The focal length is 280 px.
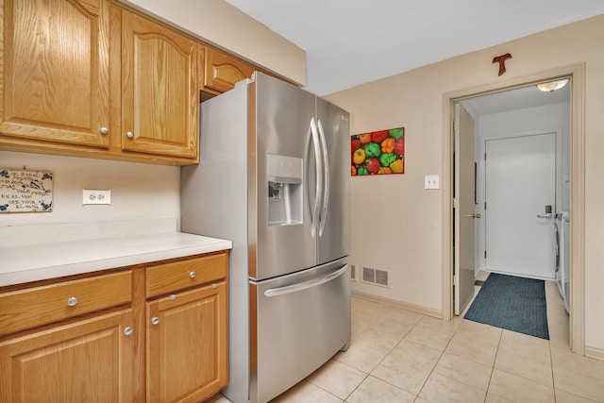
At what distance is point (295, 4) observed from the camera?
1822 mm

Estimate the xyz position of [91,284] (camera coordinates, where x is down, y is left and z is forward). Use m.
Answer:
(0.32, 0.81, 1.07)

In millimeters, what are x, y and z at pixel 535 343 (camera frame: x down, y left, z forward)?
(1092, -1802, 2148)

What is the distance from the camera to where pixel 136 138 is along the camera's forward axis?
4.85 feet

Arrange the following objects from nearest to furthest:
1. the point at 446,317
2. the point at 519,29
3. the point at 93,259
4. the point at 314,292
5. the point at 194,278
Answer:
the point at 93,259, the point at 194,278, the point at 314,292, the point at 519,29, the point at 446,317

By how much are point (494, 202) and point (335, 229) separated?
11.5 feet

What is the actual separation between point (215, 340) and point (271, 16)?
6.88ft

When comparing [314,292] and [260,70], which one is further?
[260,70]

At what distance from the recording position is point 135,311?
120cm

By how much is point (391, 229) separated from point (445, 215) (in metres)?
0.54

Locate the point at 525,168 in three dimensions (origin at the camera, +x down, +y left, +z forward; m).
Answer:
(-0.46, -3.13, 3.91)

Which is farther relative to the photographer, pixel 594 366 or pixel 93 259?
pixel 594 366

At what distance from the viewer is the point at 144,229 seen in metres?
1.80

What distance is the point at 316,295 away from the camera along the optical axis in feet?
5.59

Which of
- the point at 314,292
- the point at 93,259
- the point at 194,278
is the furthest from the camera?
the point at 314,292

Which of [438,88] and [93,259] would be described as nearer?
[93,259]

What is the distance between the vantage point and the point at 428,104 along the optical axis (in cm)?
264

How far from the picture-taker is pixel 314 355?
5.56 feet

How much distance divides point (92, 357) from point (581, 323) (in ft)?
9.60

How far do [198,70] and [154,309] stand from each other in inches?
54.2

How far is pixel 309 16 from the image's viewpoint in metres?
1.95

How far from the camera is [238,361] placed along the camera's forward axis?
4.89 ft

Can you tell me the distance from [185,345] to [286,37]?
2218mm
